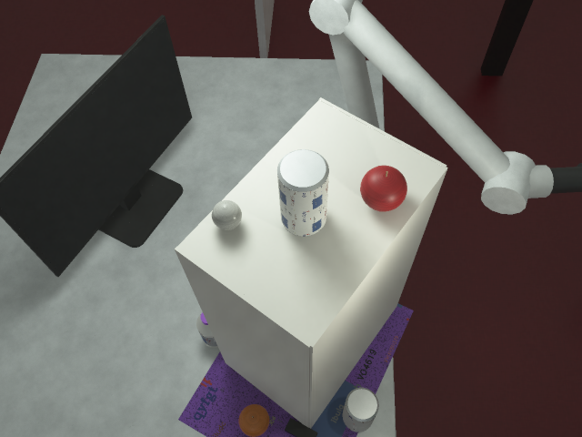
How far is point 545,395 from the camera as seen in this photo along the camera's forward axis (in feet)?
6.82

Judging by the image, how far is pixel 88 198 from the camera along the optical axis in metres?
1.27

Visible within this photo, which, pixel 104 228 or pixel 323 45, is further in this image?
pixel 323 45

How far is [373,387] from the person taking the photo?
1.22 m

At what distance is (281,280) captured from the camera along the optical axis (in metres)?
0.75

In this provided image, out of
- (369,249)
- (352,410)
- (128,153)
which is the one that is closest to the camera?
(369,249)

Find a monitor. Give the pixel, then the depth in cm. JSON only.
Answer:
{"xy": [102, 158], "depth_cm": 125.5}

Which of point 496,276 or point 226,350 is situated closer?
point 226,350

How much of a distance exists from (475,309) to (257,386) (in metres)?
1.35

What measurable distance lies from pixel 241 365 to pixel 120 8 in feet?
9.24

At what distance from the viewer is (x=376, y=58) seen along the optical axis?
100.5 cm

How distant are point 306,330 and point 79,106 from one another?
71.5 centimetres

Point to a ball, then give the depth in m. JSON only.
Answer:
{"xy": [226, 215], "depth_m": 0.756}

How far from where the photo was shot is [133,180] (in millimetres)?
1404

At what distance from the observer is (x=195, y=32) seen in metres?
3.17

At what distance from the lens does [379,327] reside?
124.6cm

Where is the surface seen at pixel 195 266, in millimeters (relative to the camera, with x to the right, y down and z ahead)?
(-133, 67, 768)

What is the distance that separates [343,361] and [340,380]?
5.63 inches

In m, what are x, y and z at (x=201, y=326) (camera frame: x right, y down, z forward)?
(-0.196, 0.235, 1.197)
